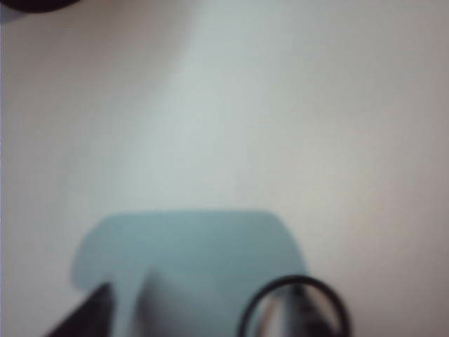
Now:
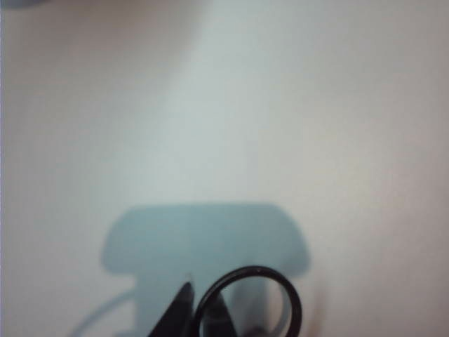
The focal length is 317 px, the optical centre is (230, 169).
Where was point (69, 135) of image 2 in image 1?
[39, 154]
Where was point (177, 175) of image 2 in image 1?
[162, 200]
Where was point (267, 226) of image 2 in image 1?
[267, 259]
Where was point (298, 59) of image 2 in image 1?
[298, 68]
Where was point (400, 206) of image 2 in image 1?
[420, 235]
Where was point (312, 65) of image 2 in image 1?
[314, 75]
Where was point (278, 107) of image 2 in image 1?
[276, 122]
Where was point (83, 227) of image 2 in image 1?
[54, 262]
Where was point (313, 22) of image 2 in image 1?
[315, 27]
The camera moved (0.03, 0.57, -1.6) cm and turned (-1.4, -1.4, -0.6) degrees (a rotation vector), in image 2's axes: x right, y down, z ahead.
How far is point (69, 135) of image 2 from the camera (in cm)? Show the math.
Match in image 1: (39, 154)
Lens distortion: small
With the camera's turn undone = (39, 154) rotated by (1.4, 1.4, 0.6) degrees = (49, 145)
Parallax in x = 49 - 69 = -20 px
Pixels from centre = 49 - 230 = -181 px
Depth = (focal length * move right - pixels from centre * move ahead) / parallax = (317 * 0.03 - (-181) * (-1.6)) / (-20) = (9.51 - 289.6) / (-20) = -280.09 / (-20) = 14.0 cm
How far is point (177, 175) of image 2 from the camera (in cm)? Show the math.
Match in image 1: (162, 200)
Lens distortion: small
With the camera's turn undone = (162, 200) rotated by (1.4, 1.4, 0.6) degrees = (170, 191)
Parallax in y = 191 - 175 = 16 px
Pixels from centre = 191 - 169 = 22 px
Depth = (focal length * move down - pixels from centre * move ahead) / parallax = (317 * 0.57 - 22 * (-1.6)) / 16 = (180.69 - (-35.2)) / 16 = 215.89 / 16 = 13.5 cm
